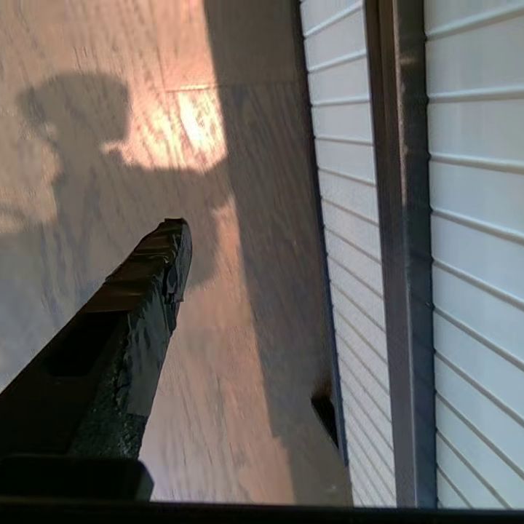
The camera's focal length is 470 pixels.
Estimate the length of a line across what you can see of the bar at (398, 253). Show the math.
Real size ~ 2.4 cm
Edge pixels: (381, 255), (431, 252)
Apparent size = sqrt((431 - 381)**2 + (255 - 252)**2) = 50 px
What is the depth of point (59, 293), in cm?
42.6
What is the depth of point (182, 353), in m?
0.48
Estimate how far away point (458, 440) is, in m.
0.21
